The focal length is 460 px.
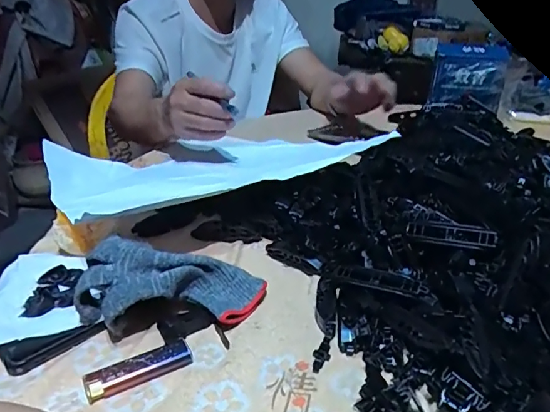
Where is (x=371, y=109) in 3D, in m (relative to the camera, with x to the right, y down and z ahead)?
(0.196, -0.197, 0.938)

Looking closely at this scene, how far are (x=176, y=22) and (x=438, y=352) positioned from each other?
944mm

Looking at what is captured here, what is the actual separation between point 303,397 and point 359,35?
2.44 m

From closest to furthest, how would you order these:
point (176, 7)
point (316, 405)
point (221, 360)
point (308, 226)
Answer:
point (316, 405) < point (221, 360) < point (308, 226) < point (176, 7)

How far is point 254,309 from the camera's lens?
422mm

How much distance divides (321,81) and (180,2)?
0.38 m

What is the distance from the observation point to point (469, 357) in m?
0.33

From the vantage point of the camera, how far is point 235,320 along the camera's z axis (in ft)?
1.33

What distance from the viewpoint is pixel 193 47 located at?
107.5 cm

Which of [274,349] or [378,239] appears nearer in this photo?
[274,349]

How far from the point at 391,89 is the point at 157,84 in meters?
0.53

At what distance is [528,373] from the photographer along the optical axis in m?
0.32

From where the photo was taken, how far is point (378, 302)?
1.272ft

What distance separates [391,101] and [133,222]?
0.53 meters

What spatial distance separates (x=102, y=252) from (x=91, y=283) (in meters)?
0.04

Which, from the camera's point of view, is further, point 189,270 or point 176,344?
point 189,270

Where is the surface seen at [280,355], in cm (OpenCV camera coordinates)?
(0.5, 12.3, 37.7)

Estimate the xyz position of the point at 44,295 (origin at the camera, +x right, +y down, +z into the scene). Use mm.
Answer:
(-205, 80, 411)

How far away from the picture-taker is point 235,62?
3.751ft

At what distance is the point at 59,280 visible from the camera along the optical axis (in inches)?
17.36

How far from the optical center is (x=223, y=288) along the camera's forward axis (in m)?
0.42

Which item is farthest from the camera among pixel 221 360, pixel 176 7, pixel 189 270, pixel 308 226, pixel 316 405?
pixel 176 7

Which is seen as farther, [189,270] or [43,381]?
[189,270]
